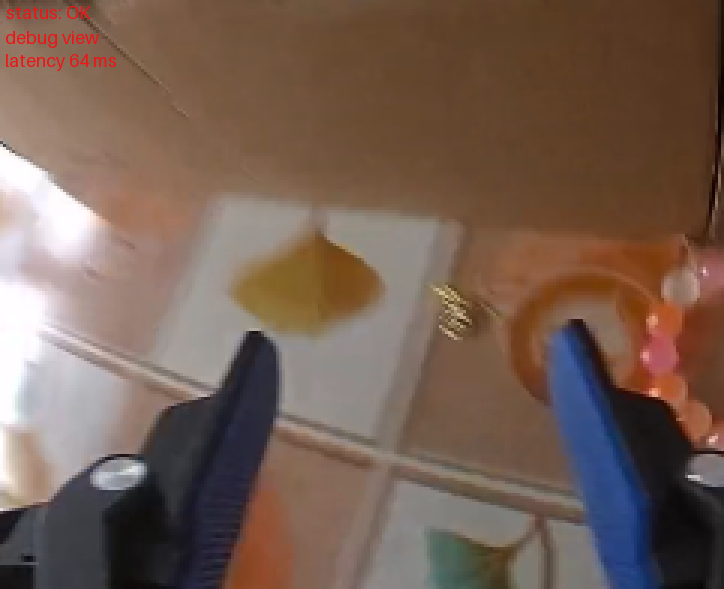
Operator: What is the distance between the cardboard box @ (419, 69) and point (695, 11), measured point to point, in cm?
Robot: 5.6 cm
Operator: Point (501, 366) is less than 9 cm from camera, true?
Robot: no
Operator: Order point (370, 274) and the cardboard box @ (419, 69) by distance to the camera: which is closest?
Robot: the cardboard box @ (419, 69)
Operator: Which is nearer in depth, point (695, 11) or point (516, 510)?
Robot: point (695, 11)
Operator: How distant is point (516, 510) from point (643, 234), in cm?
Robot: 8.0 cm
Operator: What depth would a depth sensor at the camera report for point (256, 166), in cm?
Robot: 20.4 cm
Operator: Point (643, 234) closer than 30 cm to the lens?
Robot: yes
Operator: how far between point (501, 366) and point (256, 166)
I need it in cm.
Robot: 9.4 cm
